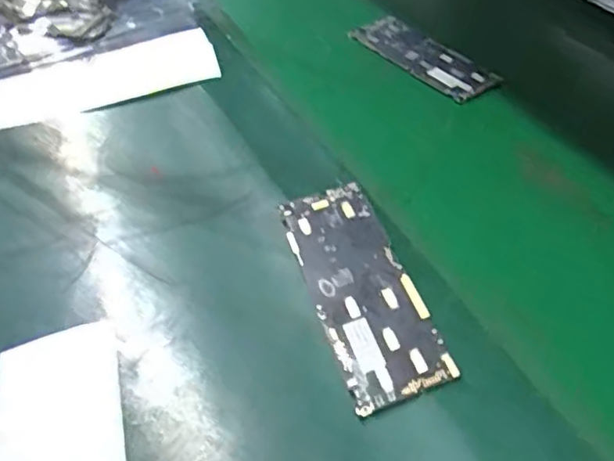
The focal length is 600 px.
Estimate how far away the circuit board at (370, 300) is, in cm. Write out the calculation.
Edges: (324, 190), (413, 397)
Actual size ≈ 10.5 cm
Size in the image = √((413 - 324)² + (397 - 190)²) = 225 px
Distance = focal length × actual size / size in the image = 600 × 10.5 / 225 = 28.0 cm
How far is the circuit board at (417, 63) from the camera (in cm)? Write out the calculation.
Edges: (365, 25), (484, 93)
Actual size ≈ 10.4 cm
Size in the image = √((484 - 365)² + (93 - 25)²) = 137 px
Distance = focal length × actual size / size in the image = 600 × 10.4 / 137 = 45.5 cm
